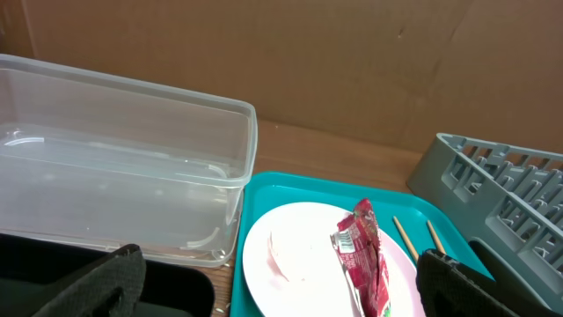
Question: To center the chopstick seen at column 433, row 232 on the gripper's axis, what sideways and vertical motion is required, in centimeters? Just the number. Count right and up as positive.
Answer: (+21.0, -19.5)

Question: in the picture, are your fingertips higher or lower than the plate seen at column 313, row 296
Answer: higher

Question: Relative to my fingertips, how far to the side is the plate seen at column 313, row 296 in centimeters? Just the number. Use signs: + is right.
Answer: +3.0

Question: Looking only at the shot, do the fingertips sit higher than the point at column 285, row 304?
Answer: yes

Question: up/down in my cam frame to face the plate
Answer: down

